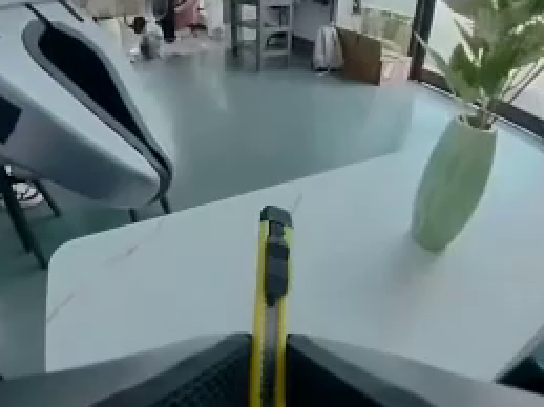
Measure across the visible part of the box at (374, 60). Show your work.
Actual size: about 71.3 cm
Edge pixels: (341, 51), (408, 70)
Apparent size = sqrt((408 - 341)^2 + (70 - 51)^2) = 70 px
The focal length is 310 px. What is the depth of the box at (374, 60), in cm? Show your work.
Distance from the camera = focal length * actual size / apparent size = 310 * 71.3 / 70 = 315.8 cm
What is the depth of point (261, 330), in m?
0.11
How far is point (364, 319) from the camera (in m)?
0.23
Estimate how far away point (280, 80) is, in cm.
296.7
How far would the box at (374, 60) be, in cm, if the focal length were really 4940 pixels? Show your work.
Distance from the camera = focal length * actual size / apparent size = 4940 * 71.3 / 70 = 5031.7 cm
